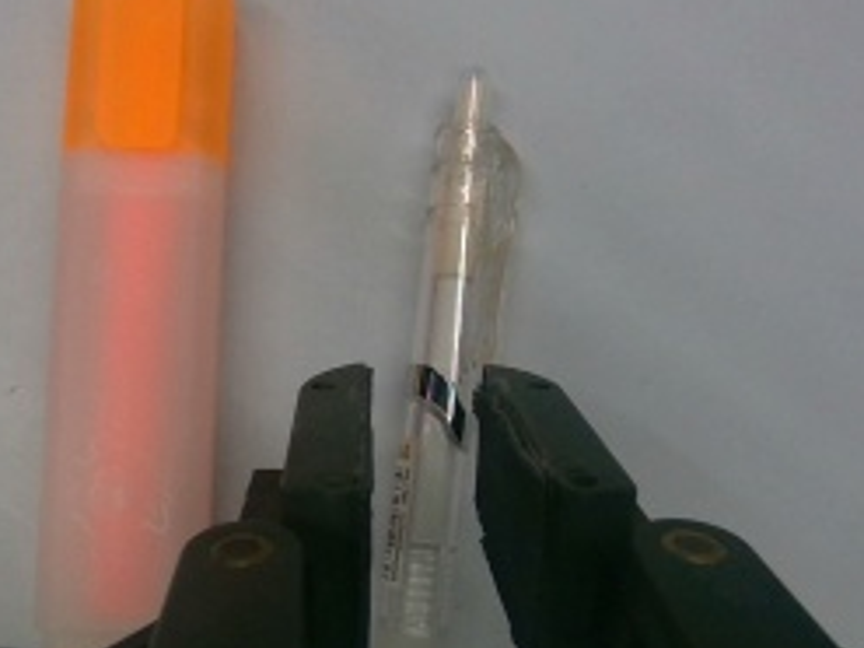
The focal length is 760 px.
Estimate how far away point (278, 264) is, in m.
0.133
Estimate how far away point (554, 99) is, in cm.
14.0
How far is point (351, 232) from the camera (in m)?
0.135
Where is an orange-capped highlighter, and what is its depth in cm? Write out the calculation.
Position in the image: (131, 411)
Edge pixels: (57, 314), (218, 323)
Apparent size = √((218 − 57)² + (323 − 314)²) = 161 px
Actual size ≈ 2.4 cm
Distance = focal length × actual size ÷ apparent size = 760 × 2.4 ÷ 161 = 11.3 cm
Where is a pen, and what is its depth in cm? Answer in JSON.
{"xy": [477, 166], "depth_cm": 13.3}
